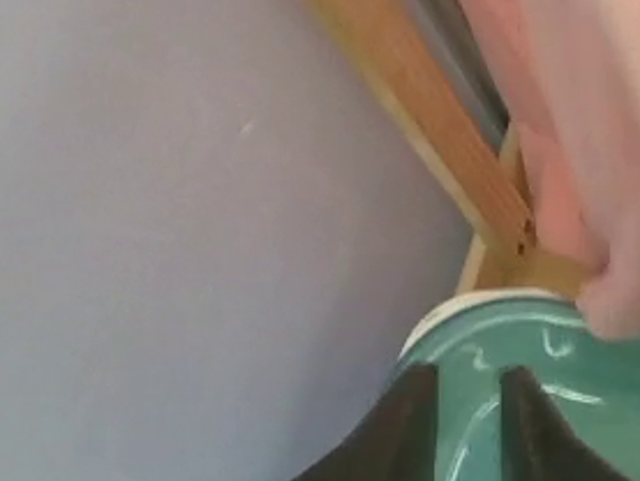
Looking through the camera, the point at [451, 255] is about seven hundred thirteen millimetres away.
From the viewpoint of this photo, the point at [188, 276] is five hundred seven millimetres away.
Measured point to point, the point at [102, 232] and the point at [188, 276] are sixty-one millimetres apart.
